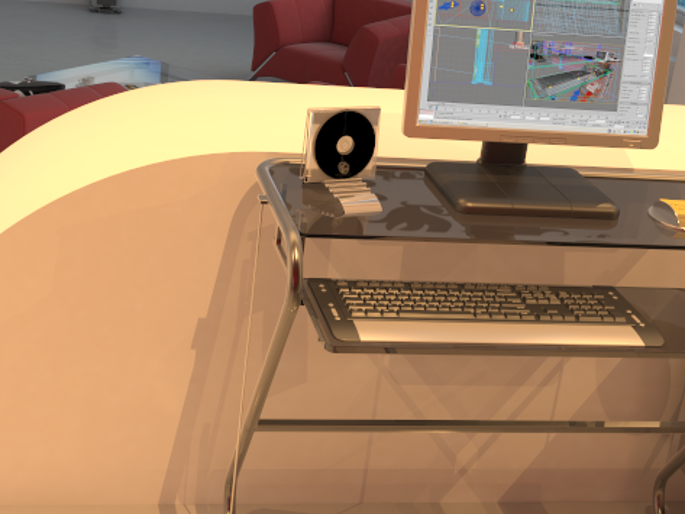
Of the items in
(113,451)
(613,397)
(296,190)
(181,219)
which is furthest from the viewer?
(613,397)

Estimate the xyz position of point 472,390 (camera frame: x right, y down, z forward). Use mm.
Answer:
(259, 266, 2577)

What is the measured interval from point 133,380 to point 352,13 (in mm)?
7564

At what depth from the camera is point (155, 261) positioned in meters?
2.33

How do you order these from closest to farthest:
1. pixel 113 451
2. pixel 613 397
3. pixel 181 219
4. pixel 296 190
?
pixel 296 190 → pixel 181 219 → pixel 113 451 → pixel 613 397

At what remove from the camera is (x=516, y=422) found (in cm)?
236

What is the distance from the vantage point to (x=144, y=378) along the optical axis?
2413mm

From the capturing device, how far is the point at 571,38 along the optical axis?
2.18 metres

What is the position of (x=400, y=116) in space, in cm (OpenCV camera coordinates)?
(12, -29, 262)

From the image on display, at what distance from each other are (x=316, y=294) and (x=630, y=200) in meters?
0.64

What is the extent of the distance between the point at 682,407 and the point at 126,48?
8382mm

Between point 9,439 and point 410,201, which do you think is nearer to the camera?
point 410,201

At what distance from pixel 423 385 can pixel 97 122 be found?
84 centimetres

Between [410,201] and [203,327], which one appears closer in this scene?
[410,201]

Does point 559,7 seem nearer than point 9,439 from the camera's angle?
Yes

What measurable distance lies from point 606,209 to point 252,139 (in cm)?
64

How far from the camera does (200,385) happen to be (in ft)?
8.02

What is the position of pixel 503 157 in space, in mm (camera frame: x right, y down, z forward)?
(287, -179, 2322)

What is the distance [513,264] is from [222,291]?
0.56m

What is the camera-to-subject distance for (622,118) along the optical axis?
7.31 feet

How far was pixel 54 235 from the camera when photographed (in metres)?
2.27

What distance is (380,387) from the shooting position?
8.30ft

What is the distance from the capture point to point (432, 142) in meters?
2.47
